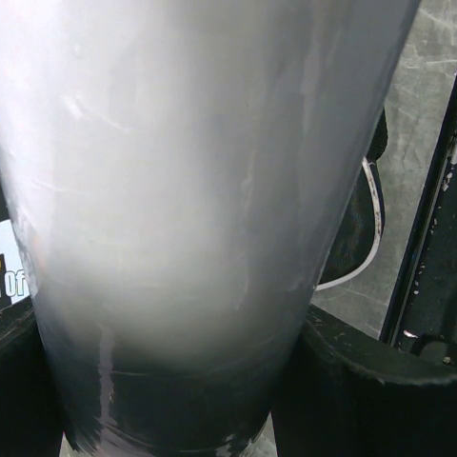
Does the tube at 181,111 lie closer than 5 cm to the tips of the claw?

no

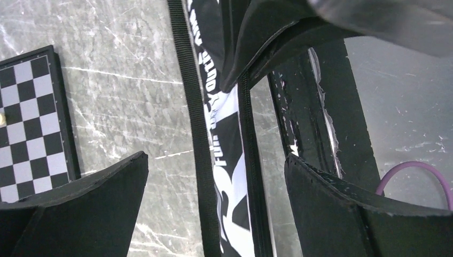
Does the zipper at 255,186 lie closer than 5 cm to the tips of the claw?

yes

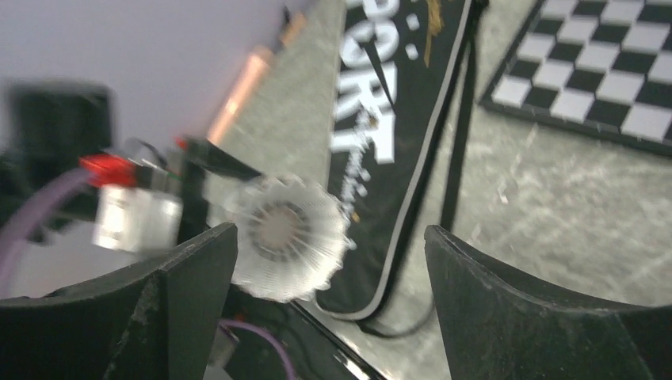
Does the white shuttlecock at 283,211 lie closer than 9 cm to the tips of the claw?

yes

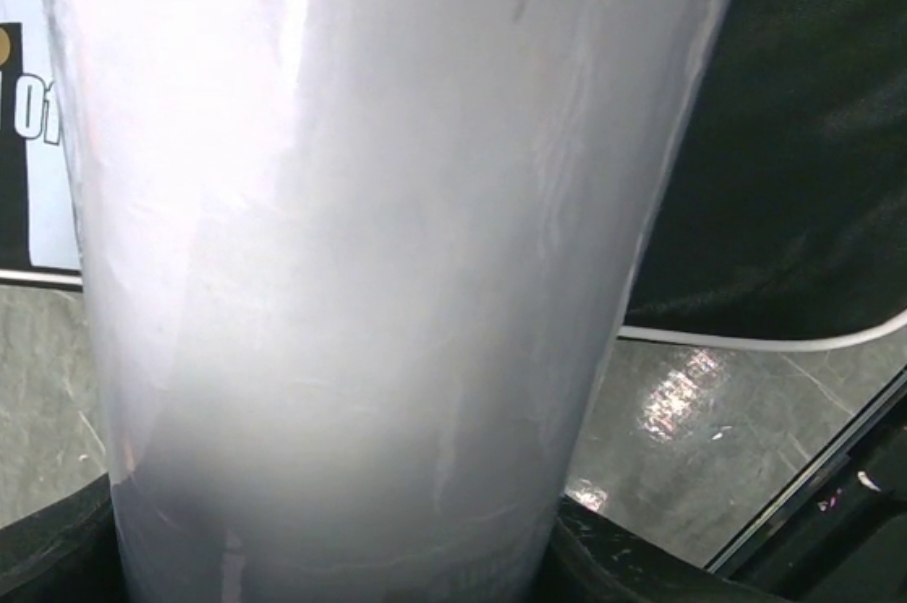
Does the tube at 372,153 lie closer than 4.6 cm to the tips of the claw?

no

